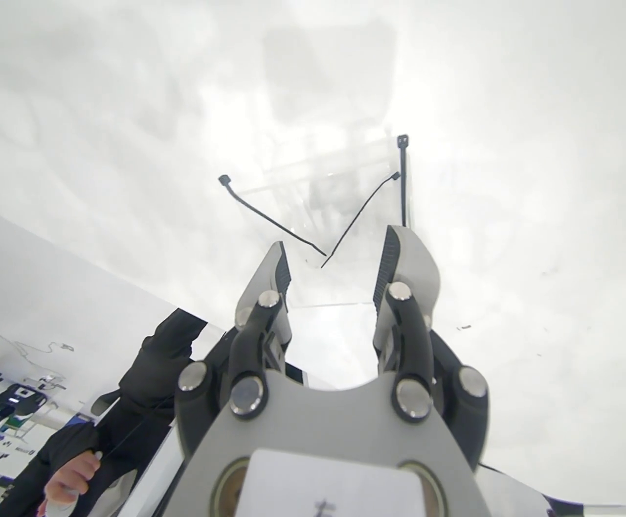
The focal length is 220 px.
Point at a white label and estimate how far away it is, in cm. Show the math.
Location: (283, 483)
Edge pixels: (244, 482), (420, 482)
Size in pixels = 420 − 244 = 176 px
Real size ≈ 3.7 cm
Distance = focal length × real size ÷ size in pixels = 220 × 3.7 ÷ 176 = 4.6 cm
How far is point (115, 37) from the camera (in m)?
0.122
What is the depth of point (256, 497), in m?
0.044
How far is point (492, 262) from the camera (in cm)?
15.9
